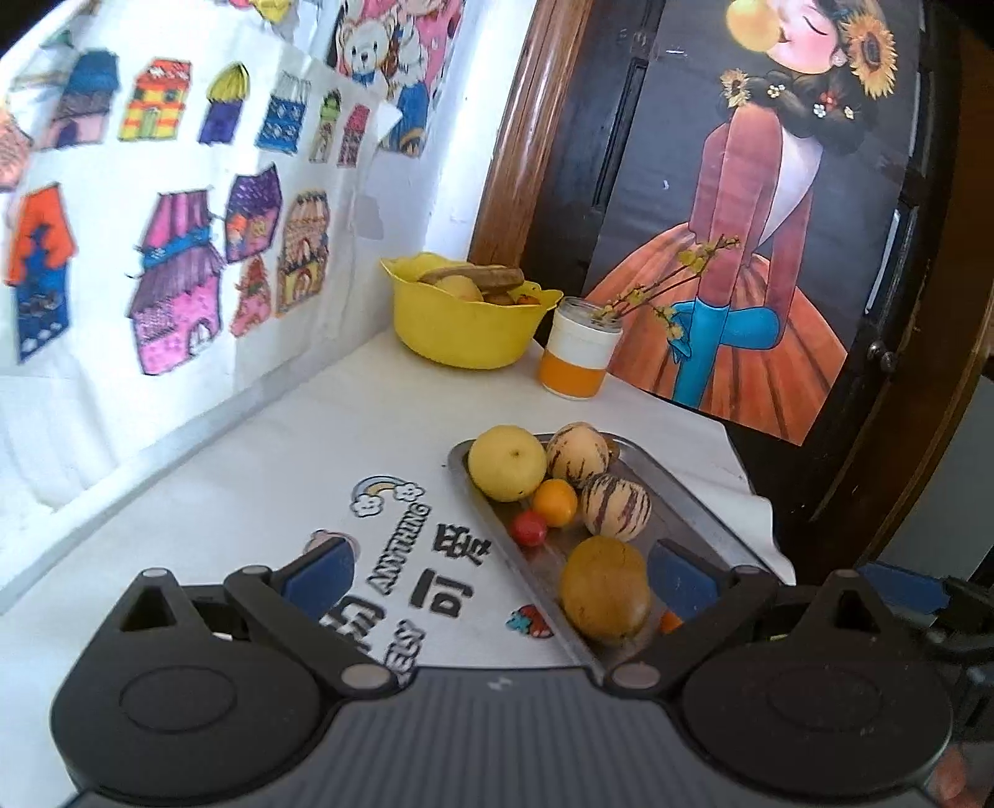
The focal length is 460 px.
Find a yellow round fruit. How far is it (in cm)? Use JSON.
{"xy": [507, 463], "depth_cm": 31.9}
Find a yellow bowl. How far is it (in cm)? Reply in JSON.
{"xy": [463, 330], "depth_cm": 48.3}
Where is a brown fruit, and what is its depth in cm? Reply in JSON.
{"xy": [606, 588], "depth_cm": 23.7}
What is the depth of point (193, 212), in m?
0.210
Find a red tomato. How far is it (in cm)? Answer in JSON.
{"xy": [528, 529], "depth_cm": 30.8}
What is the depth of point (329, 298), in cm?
42.3
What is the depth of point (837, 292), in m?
0.739
